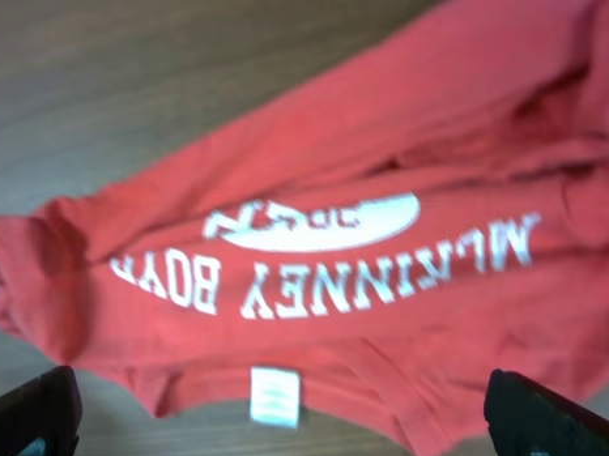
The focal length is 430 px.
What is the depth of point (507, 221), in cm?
26.5
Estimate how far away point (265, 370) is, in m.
0.299
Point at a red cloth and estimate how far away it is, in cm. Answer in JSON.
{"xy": [435, 226], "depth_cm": 27.5}
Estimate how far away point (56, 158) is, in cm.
37.1
